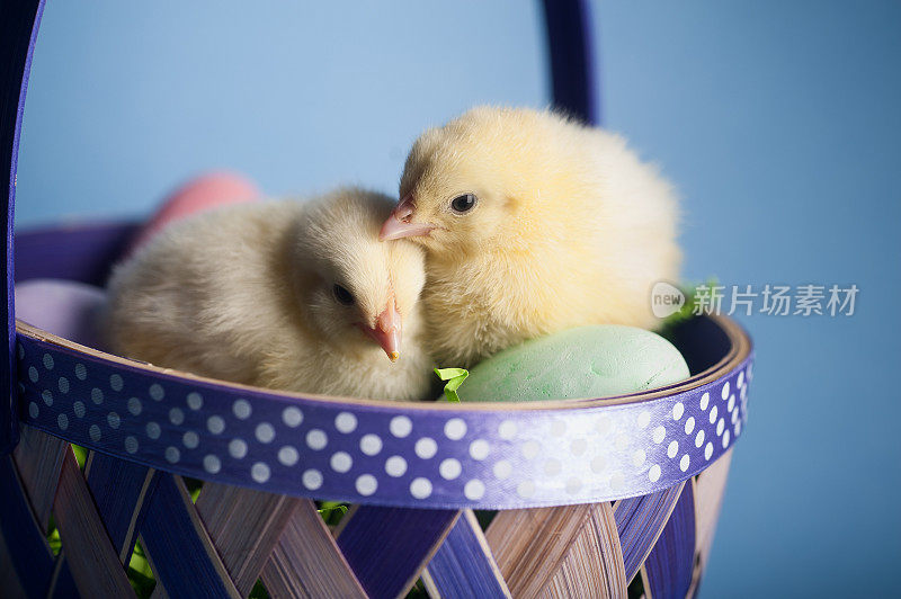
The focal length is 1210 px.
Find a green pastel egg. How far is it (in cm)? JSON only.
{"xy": [578, 365], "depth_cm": 31.7}
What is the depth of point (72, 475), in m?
0.305
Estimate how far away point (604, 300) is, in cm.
34.6
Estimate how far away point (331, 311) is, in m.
0.334
